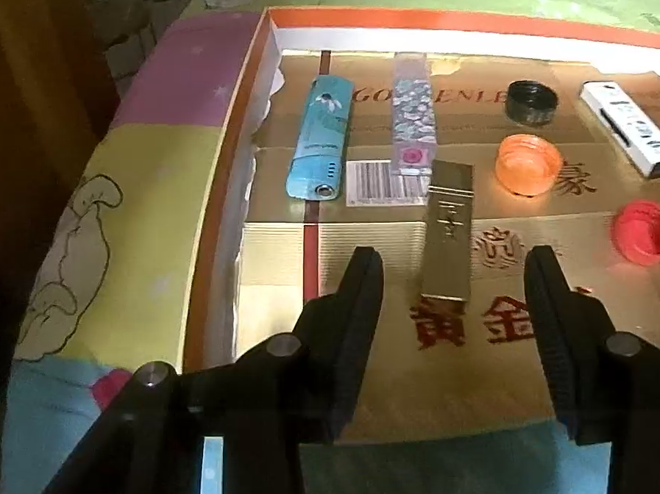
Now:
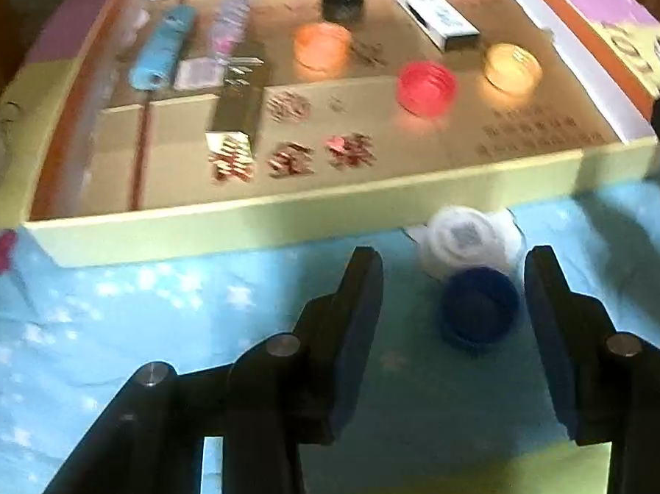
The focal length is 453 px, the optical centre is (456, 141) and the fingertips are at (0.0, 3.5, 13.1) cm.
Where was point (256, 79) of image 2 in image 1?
[466, 213]
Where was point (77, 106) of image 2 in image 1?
[218, 211]
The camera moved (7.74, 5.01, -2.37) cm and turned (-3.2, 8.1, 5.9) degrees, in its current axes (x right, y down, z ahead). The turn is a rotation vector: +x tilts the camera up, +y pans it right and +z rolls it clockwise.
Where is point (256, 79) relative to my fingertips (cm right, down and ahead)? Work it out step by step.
In image 1: (466, 213)
Lens distortion: too large to triangulate
Depth by eye ~ 19.6 cm
Right of the camera ~ -9.4 cm
Down from the camera ~ -2.9 cm
Offset = (right, down, depth) - fingertips = (-9.4, -2.9, 19.6) - (0.0, 3.5, 13.1) = (-9.4, -6.4, 6.5) cm
Is that point where the fingertips would close? no
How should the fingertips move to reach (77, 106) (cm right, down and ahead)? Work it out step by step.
In image 1: (218, 211)
Lens distortion: too large to triangulate
Depth by eye ~ 16.3 cm
Right of the camera ~ -18.6 cm
Down from the camera ~ -1.8 cm
Offset = (right, down, depth) - fingertips = (-18.6, -1.8, 16.3) - (0.0, 3.5, 13.1) = (-18.6, -5.3, 3.2) cm
Is that point where the fingertips would close? no
